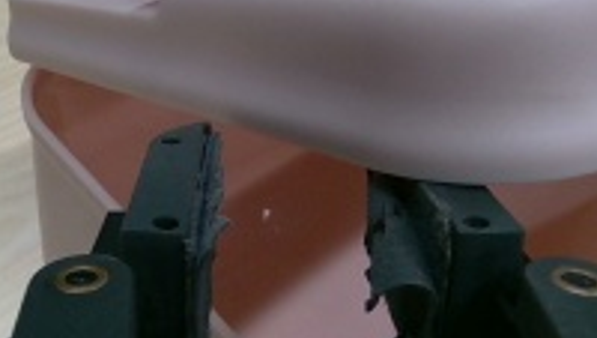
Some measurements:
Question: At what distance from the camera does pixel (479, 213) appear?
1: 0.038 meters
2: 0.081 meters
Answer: 2

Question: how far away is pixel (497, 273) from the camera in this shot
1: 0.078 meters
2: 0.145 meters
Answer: 1

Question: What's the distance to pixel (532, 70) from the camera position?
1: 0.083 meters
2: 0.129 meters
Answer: 1

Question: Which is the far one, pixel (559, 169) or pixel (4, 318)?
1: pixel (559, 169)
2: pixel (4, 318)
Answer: 2

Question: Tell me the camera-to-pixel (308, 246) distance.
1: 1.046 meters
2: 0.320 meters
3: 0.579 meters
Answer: 2

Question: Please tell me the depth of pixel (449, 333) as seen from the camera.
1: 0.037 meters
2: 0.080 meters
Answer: 2

